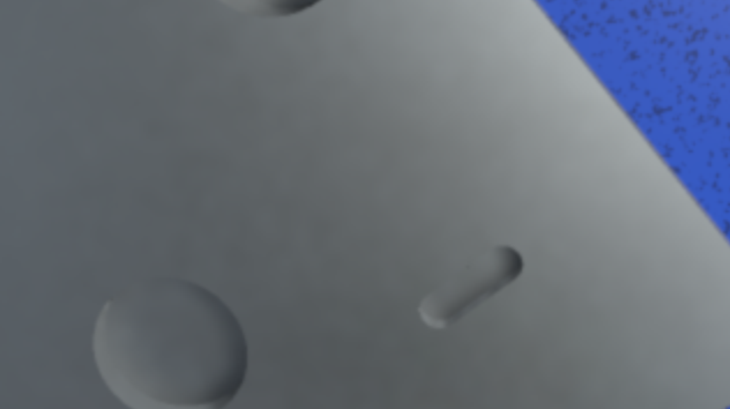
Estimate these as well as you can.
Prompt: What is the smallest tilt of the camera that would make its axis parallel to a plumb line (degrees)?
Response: 18

